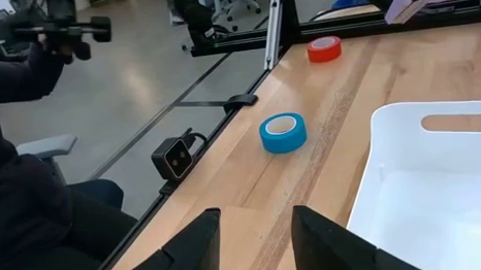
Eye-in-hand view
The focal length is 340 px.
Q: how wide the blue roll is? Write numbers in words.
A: six centimetres
